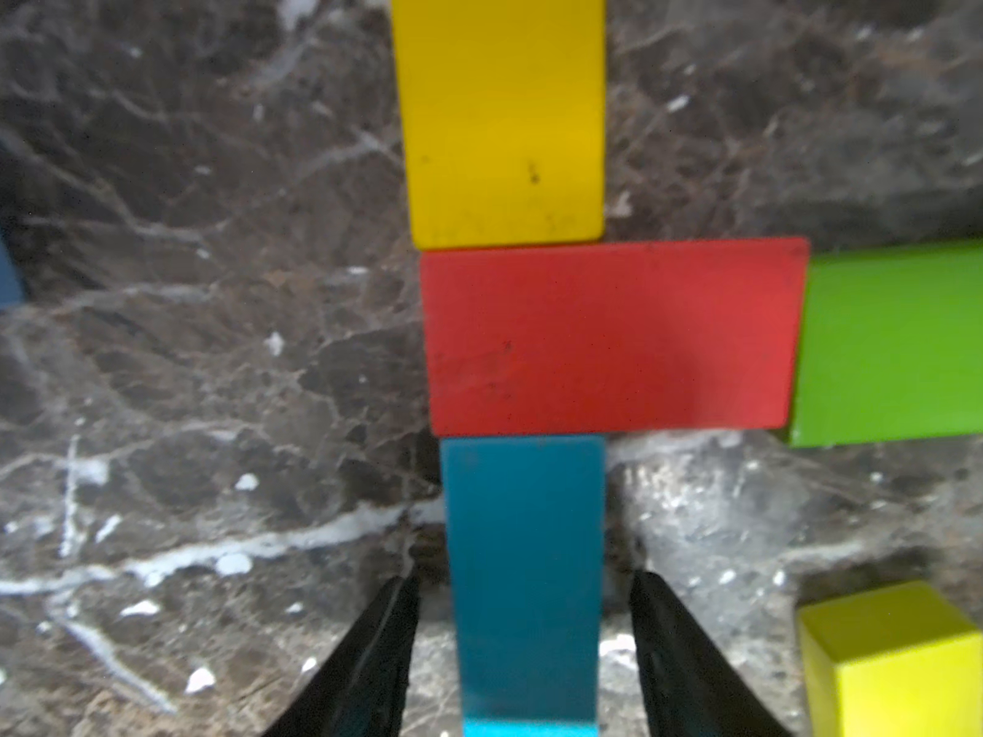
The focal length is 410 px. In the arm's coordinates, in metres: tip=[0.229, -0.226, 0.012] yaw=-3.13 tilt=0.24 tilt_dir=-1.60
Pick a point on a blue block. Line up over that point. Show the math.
Blue block: at (524, 487)
Where the gripper would land: (517, 592)
Offset right in the picture ≈ 0.001 m
Offset up in the picture ≈ 0.034 m
Picture right, in the arm's axes = (cos(yaw), sin(yaw)) = (cos(-3.13), sin(-3.13)) = (-1.000, -0.012)
Picture up, in the arm's axes = (-sin(yaw), cos(yaw)) = (0.012, -1.000)
Move = offset right × picture right + offset up × picture up = 0.001 × (-1.000, -0.012) + 0.034 × (0.012, -1.000) = (-0.001, -0.034) m
New position = tip + move = (0.229, -0.226) + (-0.001, -0.034) = (0.228, -0.260) m
Distance to move = √((-0.001)² + (-0.034)²) = 0.034 m
Lined up before moving (within 0.02 m)? 0.034 ≥ 0.02, so no
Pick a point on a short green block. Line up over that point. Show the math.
Short green block: at (954, 339)
Where the gripper would land: (517, 592)
Offset right in the picture ≈ 0.069 m
Offset up in the picture ≈ 0.058 m
Picture right, in the arm's axes = (cos(yaw), sin(yaw)) = (cos(-3.13), sin(-3.13)) = (-1.000, -0.012)
Picture up, in the arm's axes = (-sin(yaw), cos(yaw)) = (0.012, -1.000)
Move = offset right × picture right + offset up × picture up = 0.069 × (-1.000, -0.012) + 0.058 × (0.012, -1.000) = (-0.068, -0.059) m
New position = tip + move = (0.229, -0.226) + (-0.068, -0.059) = (0.161, -0.285) m
Distance to move = √((-0.068)² + (-0.059)²) = 0.090 m
Lined up before moving (within 0.02 m)? 0.090 ≥ 0.02, so no
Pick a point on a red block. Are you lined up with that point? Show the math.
Red block: at (614, 336)
Where the gripper would land: (517, 592)
Offset right in the picture ≈ 0.016 m
Offset up in the picture ≈ 0.059 m
Picture right, in the arm's axes = (cos(yaw), sin(yaw)) = (cos(-3.13), sin(-3.13)) = (-1.000, -0.012)
Picture up, in the arm's axes = (-sin(yaw), cos(yaw)) = (0.012, -1.000)
Move = offset right × picture right + offset up × picture up = 0.016 × (-1.000, -0.012) + 0.059 × (0.012, -1.000) = (-0.015, -0.059) m
New position = tip + move = (0.229, -0.226) + (-0.015, -0.059) = (0.214, -0.285) m
Distance to move = √((-0.015)² + (-0.059)²) = 0.061 m
Lined up (within 0.02 m)? 0.061 ≥ 0.02, so no
